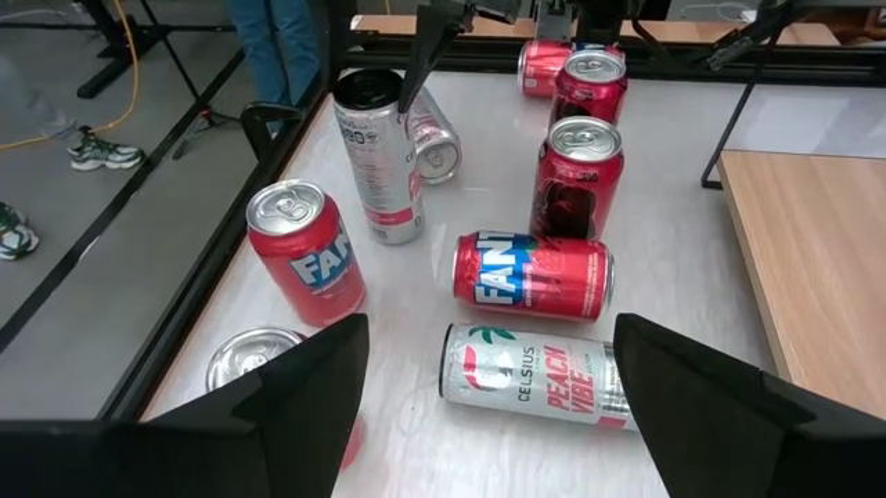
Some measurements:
forward gap from fingertips along the gripper's pointing direction to the smaller can @ (591, 80) (inches): 12.5
forward gap from fingertips along the gripper's pointing direction to the silver can @ (546, 375) (inches): 6.1
forward gap from fingertips along the gripper's pointing direction to the slim can @ (377, 132) (inches): 9.6
the smaller can @ (591, 80) left/right of gripper: right
sideways alignment to the silver can @ (546, 375) (inches; use signs: + is right): 2.2
in-plane offset from the tool axis to the slim can @ (377, 132) (inches; positive means right and down): -2.4, -1.1
